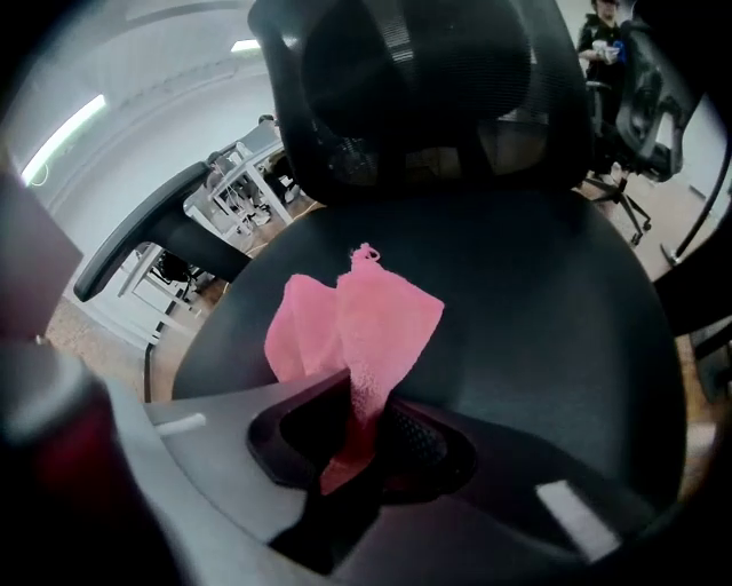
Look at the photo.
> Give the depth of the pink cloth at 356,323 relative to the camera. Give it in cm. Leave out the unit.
10.7
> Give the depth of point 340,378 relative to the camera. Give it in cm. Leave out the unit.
8.8
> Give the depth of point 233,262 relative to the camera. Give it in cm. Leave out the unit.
23.9
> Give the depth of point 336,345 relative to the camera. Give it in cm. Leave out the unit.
11.3
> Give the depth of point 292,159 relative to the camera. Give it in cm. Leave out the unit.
25.3
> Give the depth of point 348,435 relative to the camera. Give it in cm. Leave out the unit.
9.0
